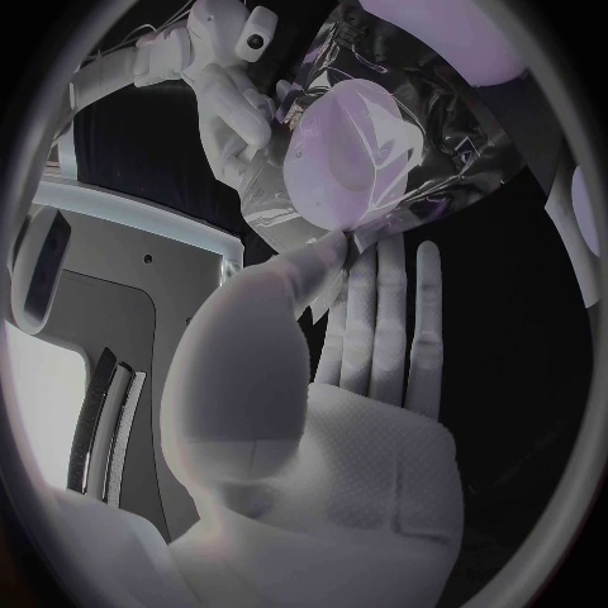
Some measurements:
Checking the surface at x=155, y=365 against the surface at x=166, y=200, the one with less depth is the surface at x=155, y=365.
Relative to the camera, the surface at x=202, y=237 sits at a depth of 129.8 cm.
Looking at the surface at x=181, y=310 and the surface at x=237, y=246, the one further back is the surface at x=237, y=246.
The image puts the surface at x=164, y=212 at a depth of 108.4 cm.
